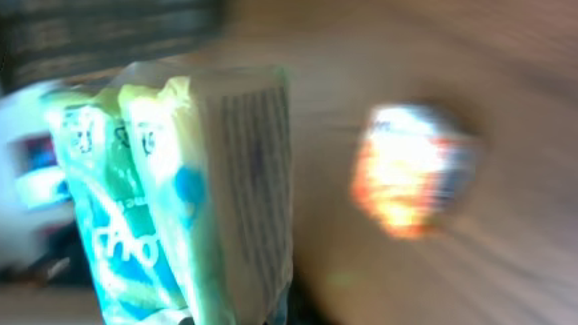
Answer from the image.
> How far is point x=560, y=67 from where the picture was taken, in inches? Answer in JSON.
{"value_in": 8.3}
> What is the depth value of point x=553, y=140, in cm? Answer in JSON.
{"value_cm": 21.7}
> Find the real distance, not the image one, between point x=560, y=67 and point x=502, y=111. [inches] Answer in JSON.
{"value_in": 1.3}
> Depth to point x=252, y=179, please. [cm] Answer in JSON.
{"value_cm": 8.4}
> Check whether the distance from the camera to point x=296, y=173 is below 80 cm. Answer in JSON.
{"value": true}
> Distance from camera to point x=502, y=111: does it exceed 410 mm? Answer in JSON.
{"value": false}
